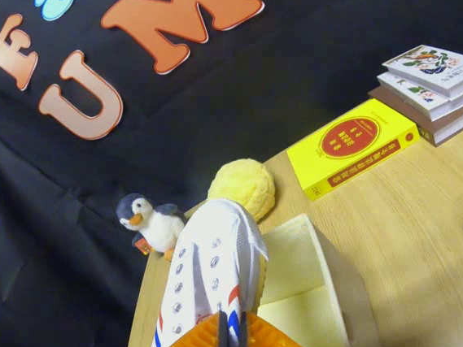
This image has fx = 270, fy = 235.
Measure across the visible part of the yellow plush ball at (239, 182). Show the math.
Physical size ~ 13.7 cm
Opposite edges: (217, 172), (274, 199)
Apparent size = sqrt((274 - 217)**2 + (199 - 172)**2) = 63 px
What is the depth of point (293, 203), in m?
0.556
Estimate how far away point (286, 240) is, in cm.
28.2
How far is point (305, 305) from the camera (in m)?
0.346
